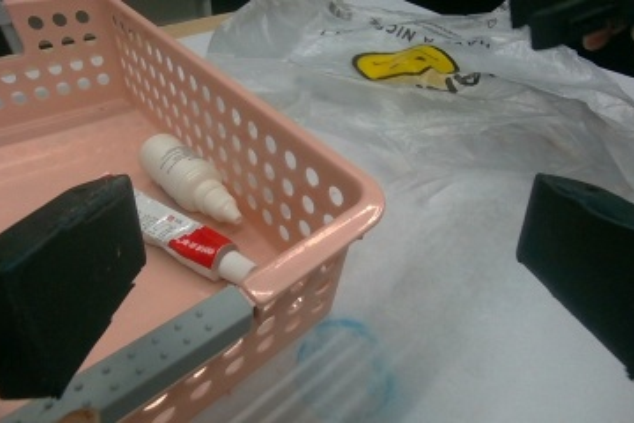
Let me know whether the small white bottle located at x=185, y=175 exceeds 1 cm in width. Return JSON.
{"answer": true}
Let me know the depth of the tube located at x=201, y=249. Give it in centimetres. Return JSON.
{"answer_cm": 19.5}
